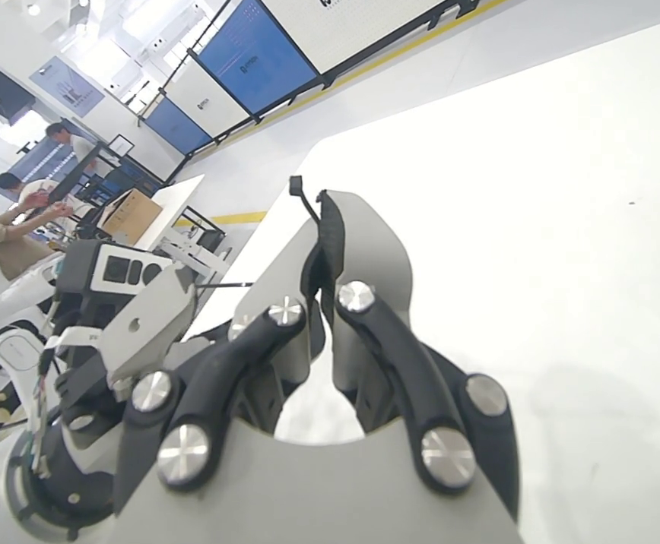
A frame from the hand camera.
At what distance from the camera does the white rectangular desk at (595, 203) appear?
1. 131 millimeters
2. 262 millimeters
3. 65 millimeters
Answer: 2. 262 millimeters
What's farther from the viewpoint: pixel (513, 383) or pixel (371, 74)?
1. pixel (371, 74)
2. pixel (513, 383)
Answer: 1. pixel (371, 74)
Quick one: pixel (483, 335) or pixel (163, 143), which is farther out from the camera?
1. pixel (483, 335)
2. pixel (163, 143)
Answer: 2. pixel (163, 143)
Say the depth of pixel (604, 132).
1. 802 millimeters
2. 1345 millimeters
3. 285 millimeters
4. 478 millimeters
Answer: 3. 285 millimeters
